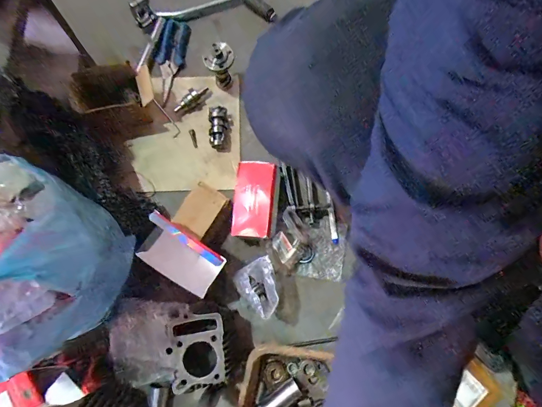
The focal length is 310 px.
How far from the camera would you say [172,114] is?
1.948 ft

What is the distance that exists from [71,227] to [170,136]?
33.3 cm

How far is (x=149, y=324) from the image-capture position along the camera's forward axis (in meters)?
0.498

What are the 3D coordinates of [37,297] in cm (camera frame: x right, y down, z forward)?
(-20.9, 8.4, 28.0)

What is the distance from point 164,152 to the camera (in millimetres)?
594

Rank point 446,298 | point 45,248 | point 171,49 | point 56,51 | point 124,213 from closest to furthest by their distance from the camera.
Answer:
1. point 446,298
2. point 45,248
3. point 124,213
4. point 56,51
5. point 171,49

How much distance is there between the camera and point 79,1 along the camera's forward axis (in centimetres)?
56.2

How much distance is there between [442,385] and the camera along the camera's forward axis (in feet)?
0.711

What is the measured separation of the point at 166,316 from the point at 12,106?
1.194ft

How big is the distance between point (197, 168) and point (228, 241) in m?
0.149

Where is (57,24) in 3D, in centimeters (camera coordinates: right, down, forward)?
(-33.2, -27.8, 48.7)

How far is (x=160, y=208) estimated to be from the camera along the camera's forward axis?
564mm

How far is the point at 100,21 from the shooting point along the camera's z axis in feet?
2.069

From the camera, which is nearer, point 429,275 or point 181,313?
point 429,275

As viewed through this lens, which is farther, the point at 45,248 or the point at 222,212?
the point at 222,212

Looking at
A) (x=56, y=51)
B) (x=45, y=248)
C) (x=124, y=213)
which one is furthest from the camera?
(x=56, y=51)

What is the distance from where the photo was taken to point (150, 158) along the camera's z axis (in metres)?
0.588

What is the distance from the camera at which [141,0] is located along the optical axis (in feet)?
1.984

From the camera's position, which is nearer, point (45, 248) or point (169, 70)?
point (45, 248)

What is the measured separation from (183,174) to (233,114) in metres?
0.151

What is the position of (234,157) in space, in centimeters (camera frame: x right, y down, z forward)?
(-7.0, -8.8, 60.0)

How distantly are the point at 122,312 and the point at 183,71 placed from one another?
0.451 meters

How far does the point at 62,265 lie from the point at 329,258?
0.404m
